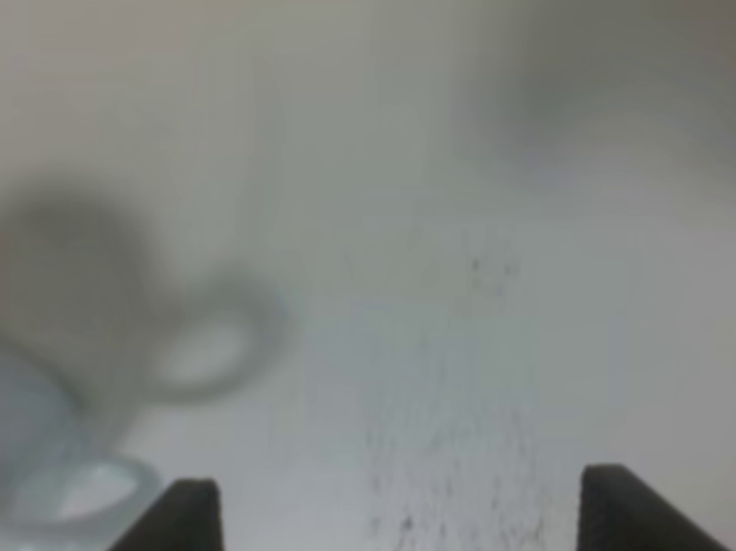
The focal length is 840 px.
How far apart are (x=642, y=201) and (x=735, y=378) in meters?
0.048

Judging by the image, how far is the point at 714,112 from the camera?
197 mm

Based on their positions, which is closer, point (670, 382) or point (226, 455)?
point (670, 382)

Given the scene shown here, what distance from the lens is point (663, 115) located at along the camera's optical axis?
20.0 centimetres

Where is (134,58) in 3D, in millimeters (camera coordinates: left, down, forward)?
(61, -57, 224)

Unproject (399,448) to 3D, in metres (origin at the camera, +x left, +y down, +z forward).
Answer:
(-0.008, 0.046, 0.223)

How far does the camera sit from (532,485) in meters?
0.217

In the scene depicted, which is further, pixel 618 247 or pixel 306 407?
pixel 306 407

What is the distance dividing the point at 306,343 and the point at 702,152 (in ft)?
0.356

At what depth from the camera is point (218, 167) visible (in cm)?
22.3

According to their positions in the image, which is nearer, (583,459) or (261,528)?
(583,459)

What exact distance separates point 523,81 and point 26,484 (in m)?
0.176

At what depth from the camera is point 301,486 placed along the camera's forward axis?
230 mm

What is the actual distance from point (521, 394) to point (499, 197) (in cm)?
5.1

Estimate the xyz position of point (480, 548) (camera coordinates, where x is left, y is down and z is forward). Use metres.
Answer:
(-0.030, 0.072, 0.222)

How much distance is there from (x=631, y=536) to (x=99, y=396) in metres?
0.175

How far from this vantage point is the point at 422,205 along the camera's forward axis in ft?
0.701

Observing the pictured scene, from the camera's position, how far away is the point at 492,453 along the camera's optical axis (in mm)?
218

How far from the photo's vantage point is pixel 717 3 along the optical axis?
0.637ft

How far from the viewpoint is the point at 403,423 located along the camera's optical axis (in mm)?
222

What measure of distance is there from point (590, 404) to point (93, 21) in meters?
0.163
